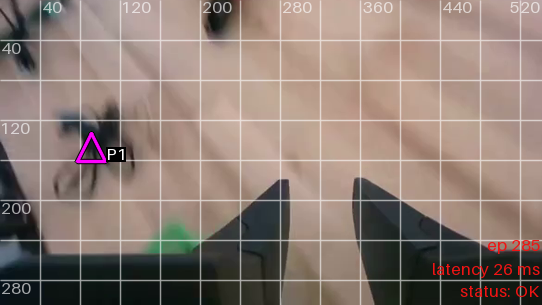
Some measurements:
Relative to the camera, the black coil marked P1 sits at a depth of thirty-two centimetres.
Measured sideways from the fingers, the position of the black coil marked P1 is twenty-three centimetres to the left.
